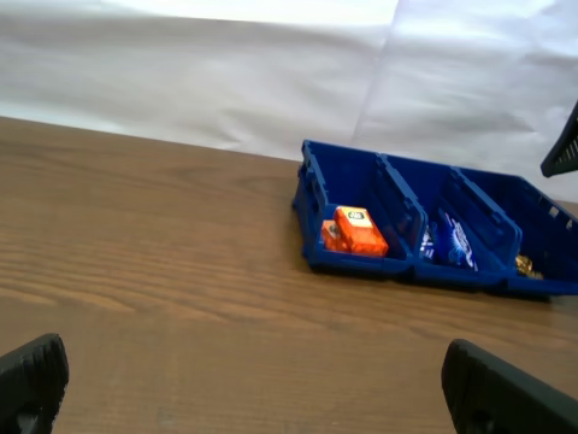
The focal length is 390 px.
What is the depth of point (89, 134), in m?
0.577
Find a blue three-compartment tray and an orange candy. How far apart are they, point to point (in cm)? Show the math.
Blue three-compartment tray: pixel (542, 233), depth ≈ 44.6 cm
Orange candy: pixel (360, 235), depth ≈ 38.3 cm
Difference in the image plane ≈ 23.0 cm
Depth difference = 44.6 − 38.3 = 6.3 cm
Straight-line distance = √(difference in the image plane² + depth difference²) = √(23.0² + 6.3²) = 23.8 cm
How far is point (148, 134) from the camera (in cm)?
59.2
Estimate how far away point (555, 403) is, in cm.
6.5
